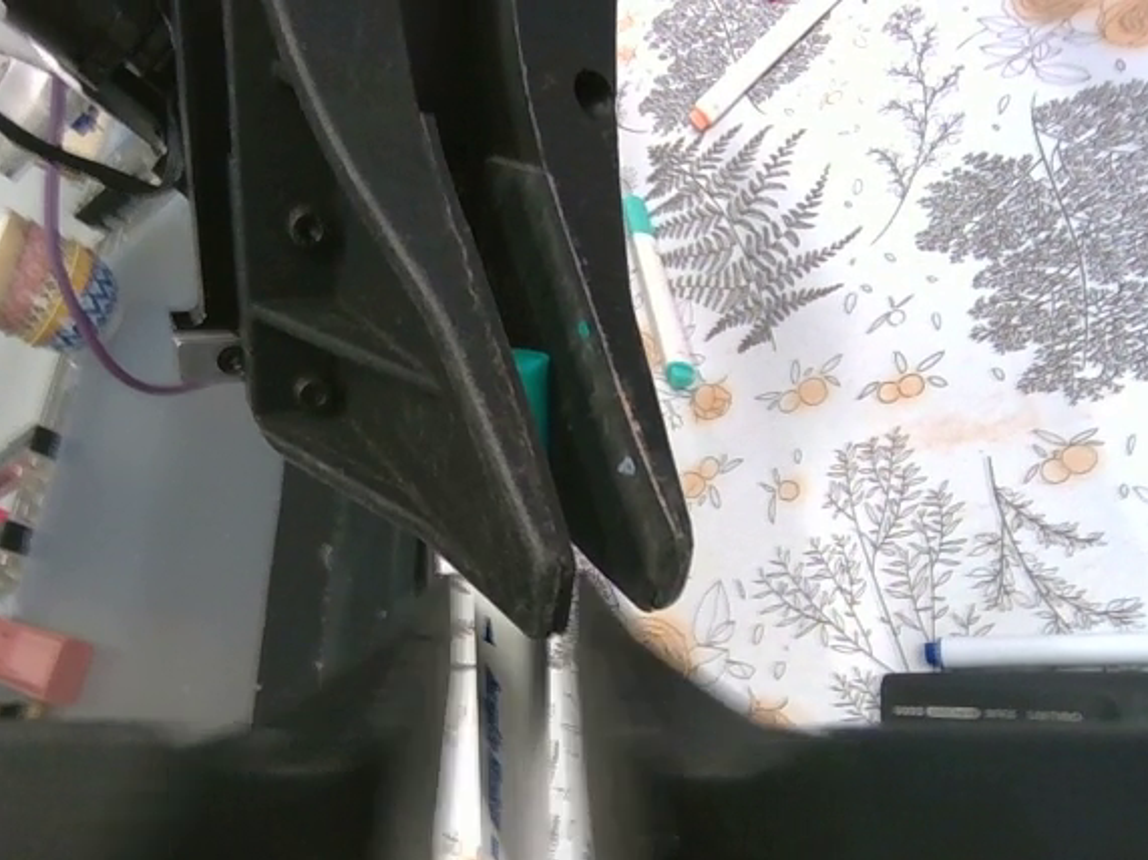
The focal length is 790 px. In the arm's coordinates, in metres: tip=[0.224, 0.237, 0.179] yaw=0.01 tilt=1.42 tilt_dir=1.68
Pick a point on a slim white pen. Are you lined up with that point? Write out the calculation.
Slim white pen: pixel (1082, 648)
Where the gripper would land if it went straight down: (516, 592)
Offset right in the image ≈ 0.088 m
Offset up in the image ≈ 0.016 m (measured in the arm's xy plane; from this camera angle, the point appears below the landing spot)
Image right, in the arm's axes = (cos(yaw), sin(yaw)) = (cos(0.01), sin(0.01)) = (1.000, 0.010)
Image up, in the arm's axes = (-sin(yaw), cos(yaw)) = (-0.010, 1.000)
Move = offset right * image right + offset up * image up = 0.088 * (1.000, 0.010) + 0.016 * (-0.010, 1.000) = (0.088, 0.017) m
Target = tip + move = (0.224, 0.237) + (0.088, 0.017) = (0.312, 0.254) m
Length of the move = sqrt(0.088^2 + 0.017^2) = 0.090 m
Lined up (within 0.02 m)? 0.090 >= 0.02, so no
